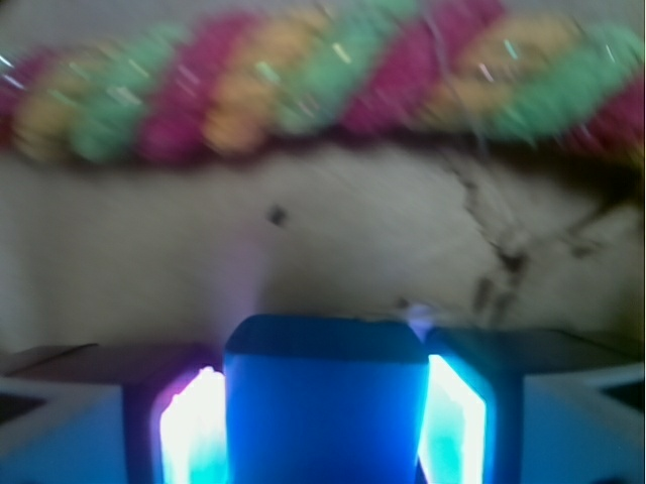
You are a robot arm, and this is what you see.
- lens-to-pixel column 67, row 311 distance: 2.7 inches
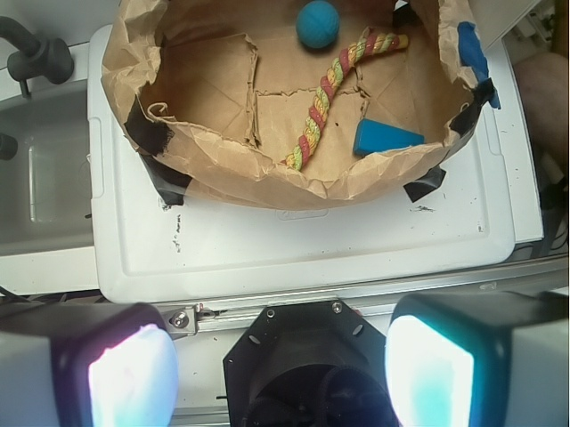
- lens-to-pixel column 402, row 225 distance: 11.0 inches
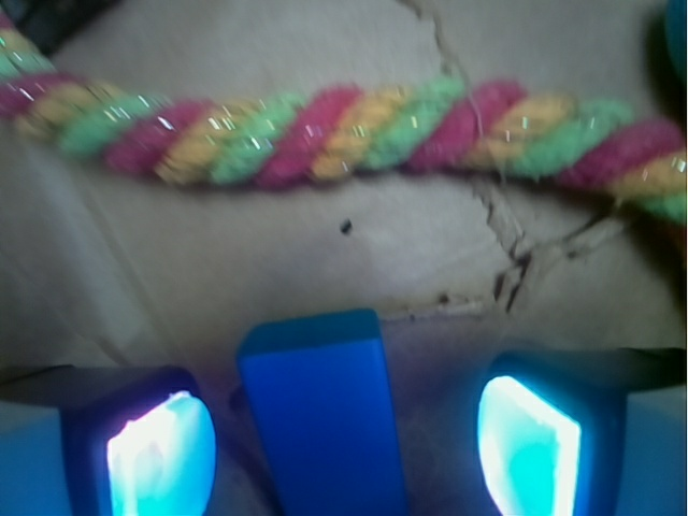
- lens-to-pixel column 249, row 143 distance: 2.6 inches
